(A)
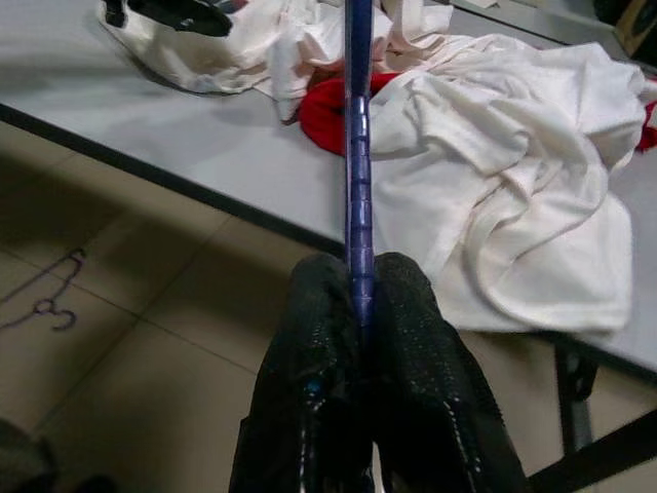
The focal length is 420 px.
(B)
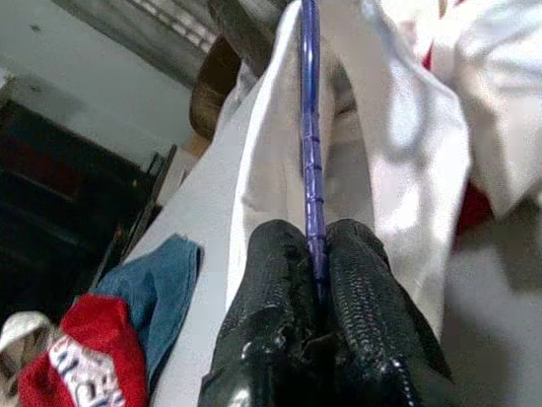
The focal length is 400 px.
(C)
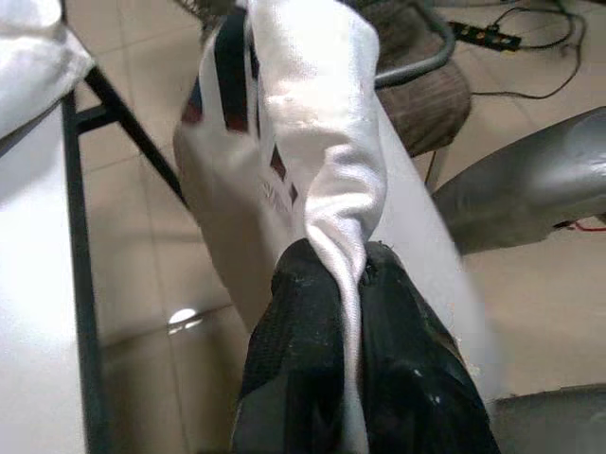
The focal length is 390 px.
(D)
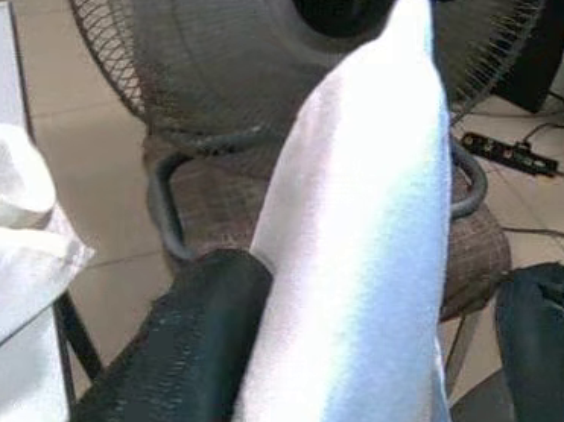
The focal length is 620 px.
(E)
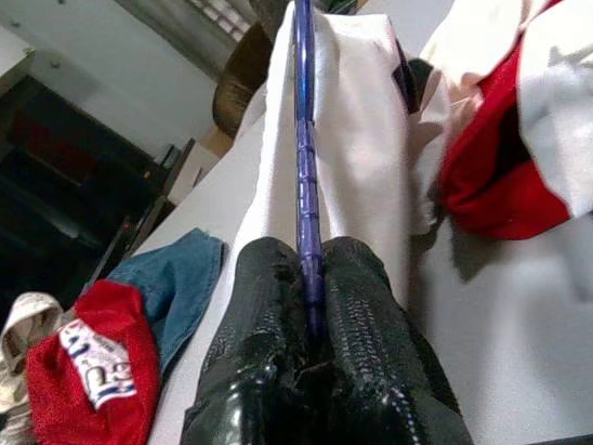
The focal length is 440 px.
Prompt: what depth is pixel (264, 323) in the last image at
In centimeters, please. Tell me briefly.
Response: 6.5 centimeters from the camera.

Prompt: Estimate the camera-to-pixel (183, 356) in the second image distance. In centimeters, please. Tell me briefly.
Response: Approximately 44.7 centimeters.

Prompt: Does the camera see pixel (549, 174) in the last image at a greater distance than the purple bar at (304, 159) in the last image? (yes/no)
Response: yes

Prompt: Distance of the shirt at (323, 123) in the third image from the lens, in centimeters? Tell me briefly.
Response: It's about 8.2 centimeters away.

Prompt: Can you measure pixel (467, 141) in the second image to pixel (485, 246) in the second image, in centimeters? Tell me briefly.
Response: About 6.0 centimeters apart.

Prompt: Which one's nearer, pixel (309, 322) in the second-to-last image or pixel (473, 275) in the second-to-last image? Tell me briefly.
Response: Looks like pixel (309, 322) in the second-to-last image.

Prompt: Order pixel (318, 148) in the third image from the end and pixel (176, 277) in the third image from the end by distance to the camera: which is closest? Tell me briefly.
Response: Pixel (318, 148) in the third image from the end is nearer.

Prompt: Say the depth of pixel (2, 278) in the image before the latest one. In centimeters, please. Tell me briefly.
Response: I'd estimate 31.3 centimeters.

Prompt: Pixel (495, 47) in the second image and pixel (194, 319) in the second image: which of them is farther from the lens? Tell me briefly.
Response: Pixel (194, 319) in the second image, it's more distant.

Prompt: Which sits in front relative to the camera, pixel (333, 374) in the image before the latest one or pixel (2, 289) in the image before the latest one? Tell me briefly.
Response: Pixel (333, 374) in the image before the latest one, I think.

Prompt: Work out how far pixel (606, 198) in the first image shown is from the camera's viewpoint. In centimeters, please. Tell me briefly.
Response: Roughly 27.7 centimeters.

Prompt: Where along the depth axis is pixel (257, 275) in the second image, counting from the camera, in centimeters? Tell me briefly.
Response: It's roughly 7.2 centimeters from the lens.

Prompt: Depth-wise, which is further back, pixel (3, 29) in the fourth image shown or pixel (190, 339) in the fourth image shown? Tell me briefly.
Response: Pixel (3, 29) in the fourth image shown is deeper.

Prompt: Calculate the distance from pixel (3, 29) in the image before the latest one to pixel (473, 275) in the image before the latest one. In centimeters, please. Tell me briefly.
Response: It comes to 58.0 centimeters.

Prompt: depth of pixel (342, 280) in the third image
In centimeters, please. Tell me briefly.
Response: 7.0 centimeters from the camera.

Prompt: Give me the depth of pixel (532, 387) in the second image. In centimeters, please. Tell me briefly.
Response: Approximately 14.0 centimeters.

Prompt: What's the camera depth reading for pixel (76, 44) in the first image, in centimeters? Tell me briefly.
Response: Estimated at 37.5 centimeters.

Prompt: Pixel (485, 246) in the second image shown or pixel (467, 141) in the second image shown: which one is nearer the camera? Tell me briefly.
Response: Pixel (467, 141) in the second image shown is the nearer one.

